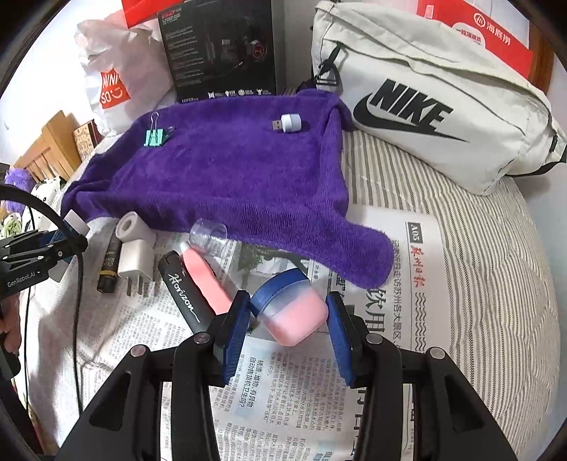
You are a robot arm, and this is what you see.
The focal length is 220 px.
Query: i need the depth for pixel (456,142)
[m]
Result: Roughly 0.170 metres from the viewpoint.
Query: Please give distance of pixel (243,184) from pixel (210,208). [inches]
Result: Best guess: 2.5 inches.
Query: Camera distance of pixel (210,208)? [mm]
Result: I'd say 151 millimetres.
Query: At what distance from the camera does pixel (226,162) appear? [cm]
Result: The camera is 22.5 centimetres from pixel (226,162).
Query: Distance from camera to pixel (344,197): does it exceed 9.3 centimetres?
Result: yes
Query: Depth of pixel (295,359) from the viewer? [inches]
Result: Its depth is about 4.9 inches.
